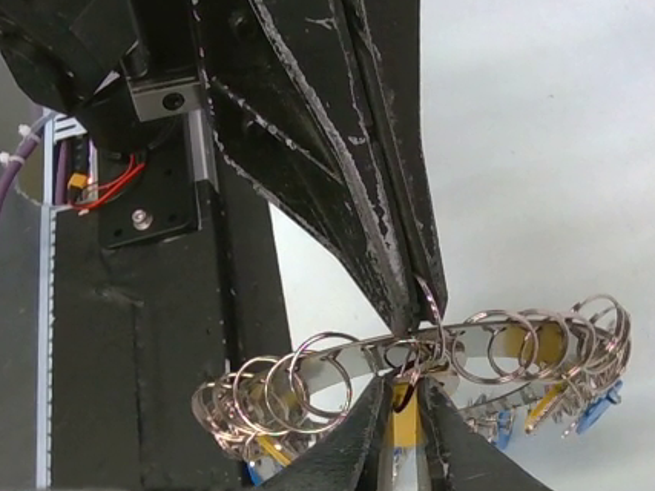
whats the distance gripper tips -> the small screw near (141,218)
Approx. 13.5 inches.
